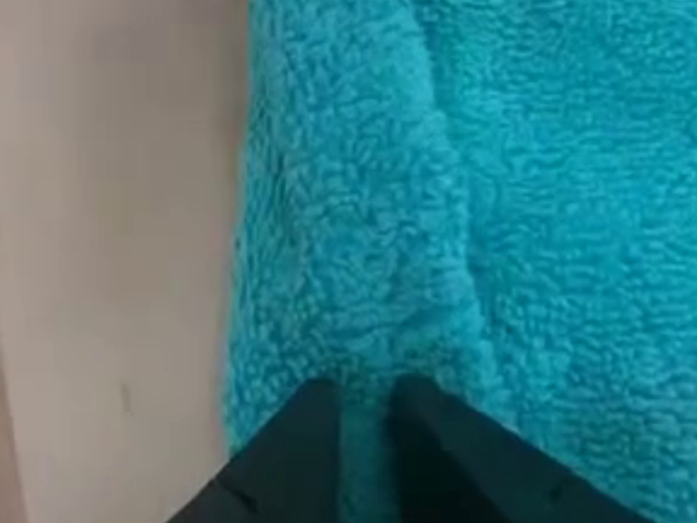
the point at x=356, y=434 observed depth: 0.108 m
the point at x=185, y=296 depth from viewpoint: 0.136 m
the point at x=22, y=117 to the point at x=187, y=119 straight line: 0.032 m
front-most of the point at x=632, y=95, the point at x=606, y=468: The point at x=606, y=468
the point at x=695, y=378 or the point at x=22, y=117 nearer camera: The point at x=695, y=378
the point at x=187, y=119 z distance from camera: 0.147 m
